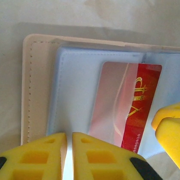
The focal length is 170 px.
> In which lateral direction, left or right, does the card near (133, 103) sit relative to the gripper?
Right, judging by the image.
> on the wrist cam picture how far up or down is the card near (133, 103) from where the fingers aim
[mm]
About 5 mm up.
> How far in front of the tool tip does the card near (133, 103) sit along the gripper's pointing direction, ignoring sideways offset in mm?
29 mm in the pointing direction.
